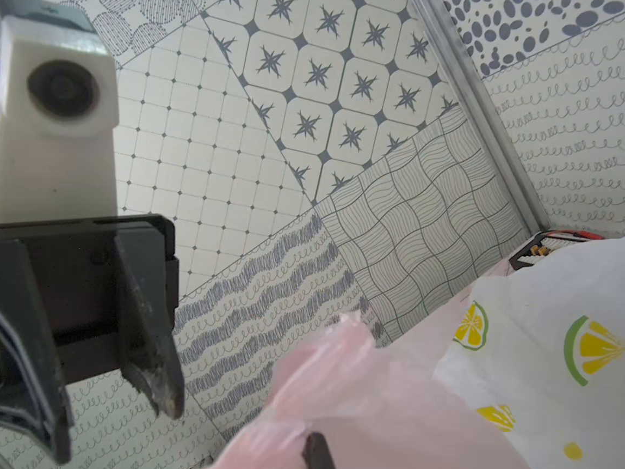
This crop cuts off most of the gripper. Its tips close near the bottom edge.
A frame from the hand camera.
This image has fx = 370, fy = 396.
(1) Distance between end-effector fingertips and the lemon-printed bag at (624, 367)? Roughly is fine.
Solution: 15 in
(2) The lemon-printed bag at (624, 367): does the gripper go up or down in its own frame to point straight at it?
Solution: down
